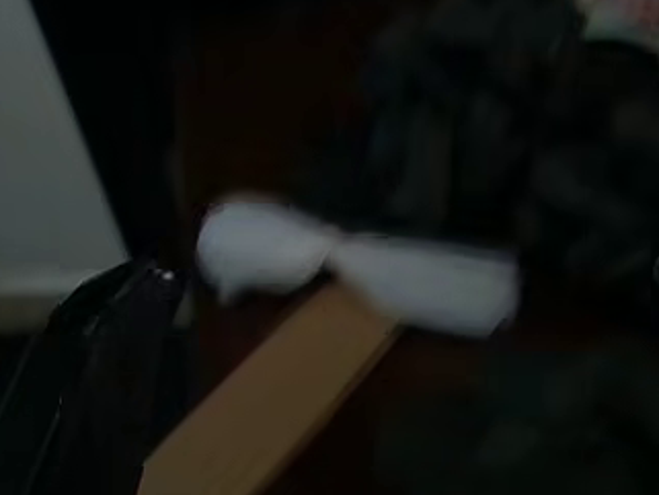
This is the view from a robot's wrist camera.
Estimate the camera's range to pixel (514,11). 36.8 cm
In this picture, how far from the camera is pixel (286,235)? 36.1 cm
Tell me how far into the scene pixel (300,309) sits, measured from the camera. 34.6 cm
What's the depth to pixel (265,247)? 36.2 cm
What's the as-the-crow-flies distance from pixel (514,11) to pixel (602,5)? 16.2 cm
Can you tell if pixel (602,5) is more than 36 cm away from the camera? yes
